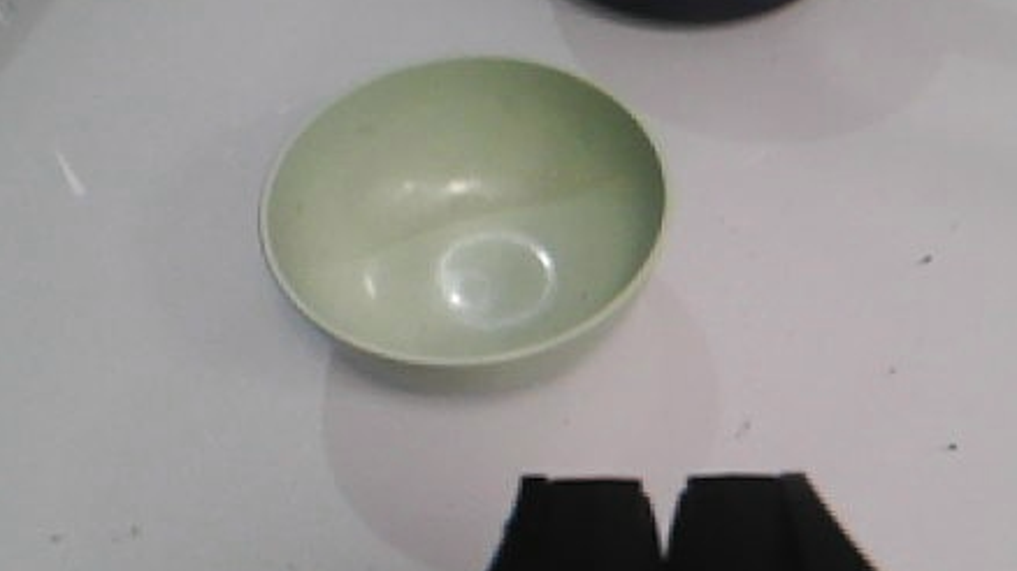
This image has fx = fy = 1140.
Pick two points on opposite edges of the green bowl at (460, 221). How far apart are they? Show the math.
Real span ≈ 13.7 cm
Opposite edges: (268, 257), (663, 172)
Apparent span = sqrt((663 - 268)^2 + (257 - 172)^2) = 404 px
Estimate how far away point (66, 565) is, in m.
0.360
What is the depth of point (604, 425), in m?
0.397
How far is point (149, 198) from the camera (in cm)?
44.8
